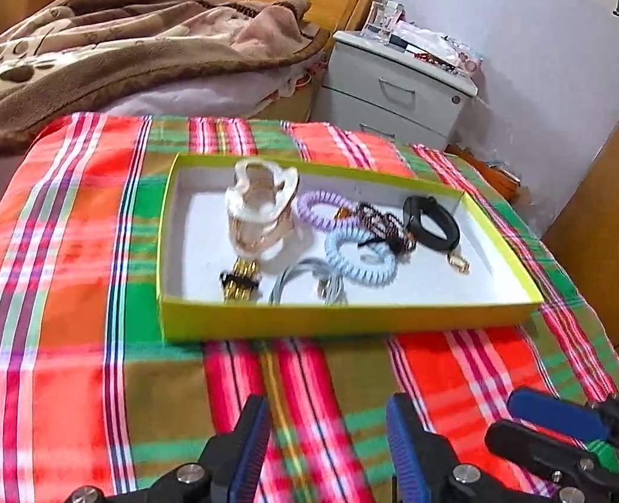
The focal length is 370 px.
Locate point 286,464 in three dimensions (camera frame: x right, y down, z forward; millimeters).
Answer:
(-12, 98, 148)

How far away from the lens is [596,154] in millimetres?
1101

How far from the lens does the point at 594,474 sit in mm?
86

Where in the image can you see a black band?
(431, 224)

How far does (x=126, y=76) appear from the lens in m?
0.476

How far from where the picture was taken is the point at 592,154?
110.8cm

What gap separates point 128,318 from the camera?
0.599ft

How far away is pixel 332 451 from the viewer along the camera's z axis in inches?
6.24

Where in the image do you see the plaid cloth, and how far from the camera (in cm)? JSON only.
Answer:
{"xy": [54, 377], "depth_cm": 14.2}

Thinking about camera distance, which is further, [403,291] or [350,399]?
[403,291]

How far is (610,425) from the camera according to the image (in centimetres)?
12.1

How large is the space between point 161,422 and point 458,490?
0.444ft

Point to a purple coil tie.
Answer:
[323,211]

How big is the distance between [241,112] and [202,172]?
0.489 metres

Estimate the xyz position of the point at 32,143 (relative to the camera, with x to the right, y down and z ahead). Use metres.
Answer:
(-0.293, -0.129, 0.295)

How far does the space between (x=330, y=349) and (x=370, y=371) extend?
2.6cm

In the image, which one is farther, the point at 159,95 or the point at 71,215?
the point at 159,95

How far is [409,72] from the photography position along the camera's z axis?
85.5 centimetres

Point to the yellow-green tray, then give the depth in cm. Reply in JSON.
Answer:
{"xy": [350, 317], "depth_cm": 19.7}

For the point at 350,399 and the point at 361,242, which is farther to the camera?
the point at 361,242

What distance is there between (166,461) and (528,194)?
1416 mm

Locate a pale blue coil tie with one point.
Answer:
(362, 255)
